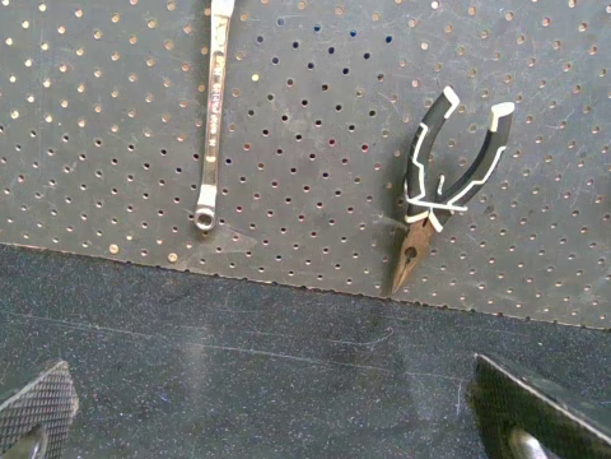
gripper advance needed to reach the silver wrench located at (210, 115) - 241 millimeters
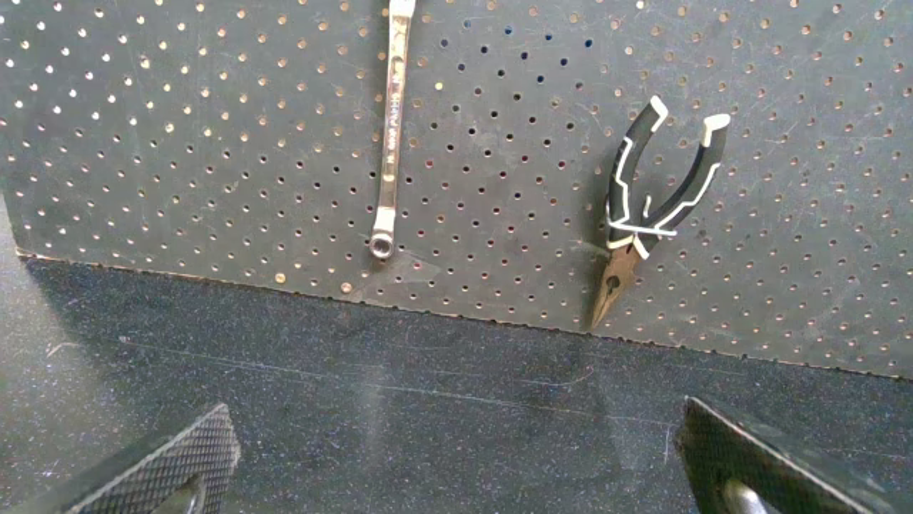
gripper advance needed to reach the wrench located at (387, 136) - 240 millimeters
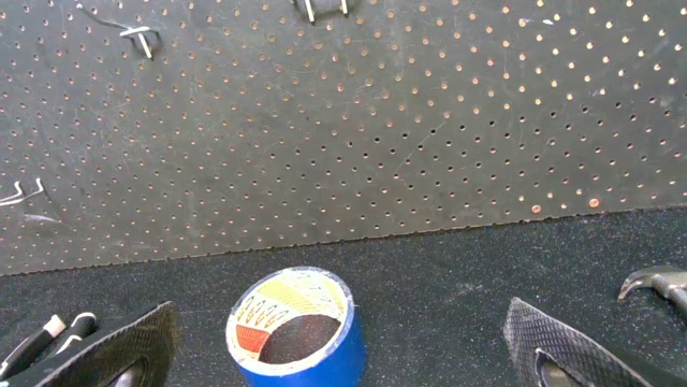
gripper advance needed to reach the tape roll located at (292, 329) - 127 millimeters
